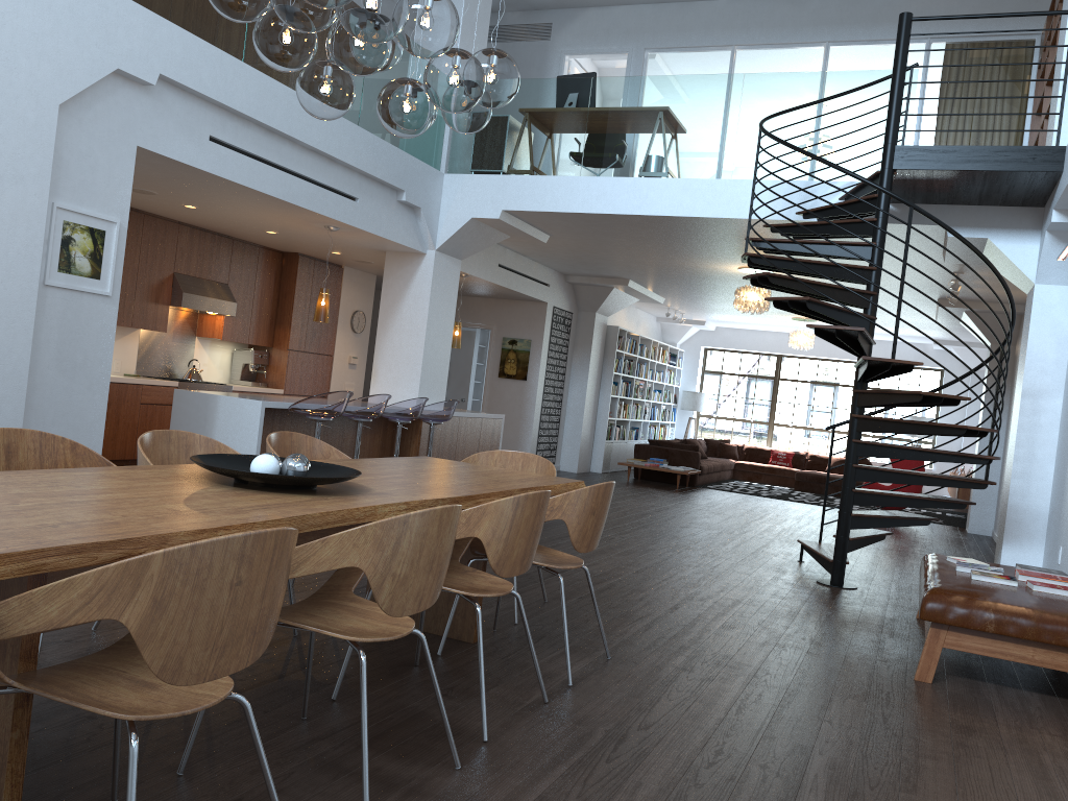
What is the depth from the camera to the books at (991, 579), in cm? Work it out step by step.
Edges: (970, 575), (1017, 582)
Real size across the line of sight ≈ 26.0 cm
Apparent size = √((1017 - 970)² + (582 - 575)²) = 48 px
Focal length ≈ 920 px
Distance from the camera = focal length · real size / apparent size = 920 · 26.0 / 48 = 498.3 cm
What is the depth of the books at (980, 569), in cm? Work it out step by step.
Edges: (956, 567), (1003, 571)
Real size across the line of sight ≈ 27.5 cm
Apparent size = √((1003 - 956)² + (571 - 567)²) = 47 px
Distance from the camera = focal length · real size / apparent size = 920 · 27.5 / 47 = 538.3 cm
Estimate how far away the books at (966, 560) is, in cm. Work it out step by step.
Edges: (946, 559), (990, 564)
Real size across the line of sight ≈ 26.8 cm
Apparent size = √((990 - 946)² + (564 - 559)²) = 44 px
Distance from the camera = focal length · real size / apparent size = 920 · 26.8 / 44 = 560.4 cm
